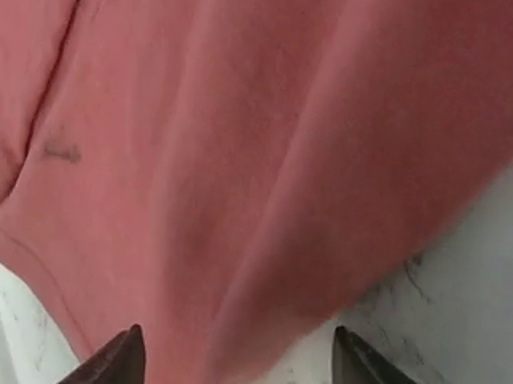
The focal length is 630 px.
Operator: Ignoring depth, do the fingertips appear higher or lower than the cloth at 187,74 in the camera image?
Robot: lower
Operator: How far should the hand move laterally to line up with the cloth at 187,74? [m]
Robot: left: 0.012 metres
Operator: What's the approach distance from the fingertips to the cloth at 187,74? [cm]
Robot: ~4.9 centimetres
